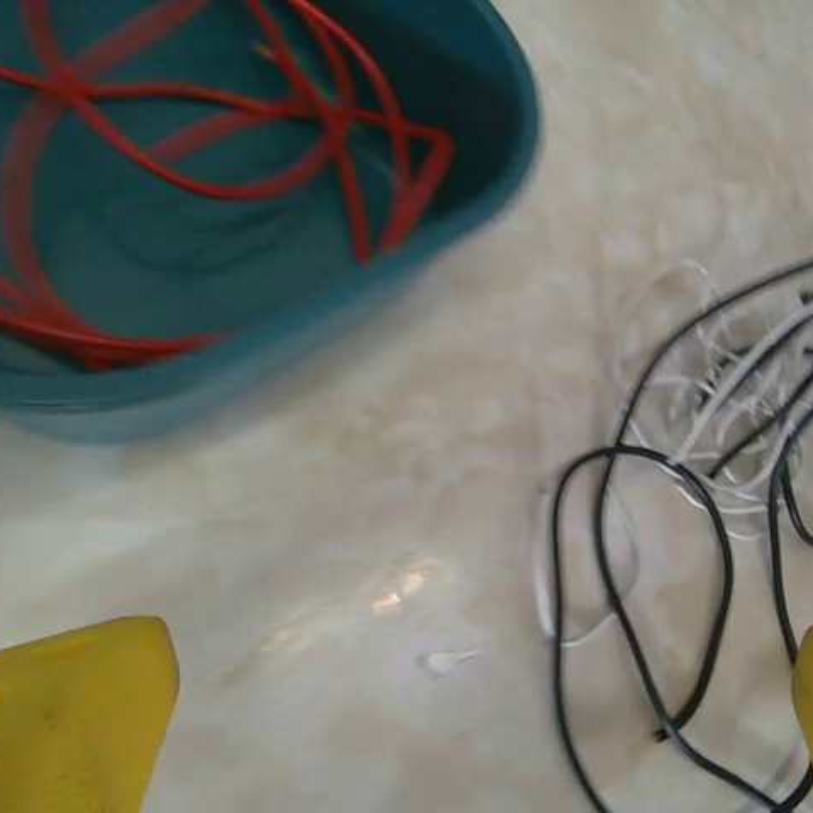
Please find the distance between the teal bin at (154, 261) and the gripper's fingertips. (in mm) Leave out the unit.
149
